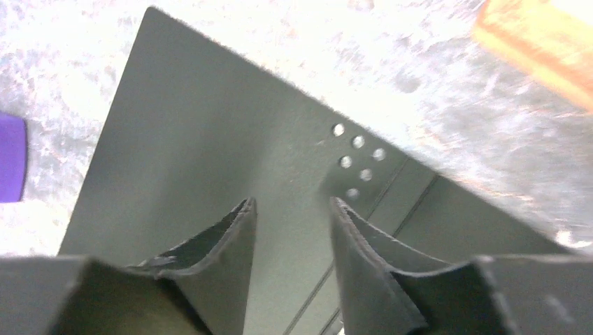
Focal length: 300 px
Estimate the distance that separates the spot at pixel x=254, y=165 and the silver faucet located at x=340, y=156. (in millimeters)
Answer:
I can't see the silver faucet here.
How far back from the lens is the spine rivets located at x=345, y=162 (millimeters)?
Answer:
The range from the camera to the spine rivets located at x=345, y=162 is 195mm.
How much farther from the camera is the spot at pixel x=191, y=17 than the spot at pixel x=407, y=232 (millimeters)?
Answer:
The spot at pixel x=191, y=17 sits deeper in the scene than the spot at pixel x=407, y=232, by 46mm.
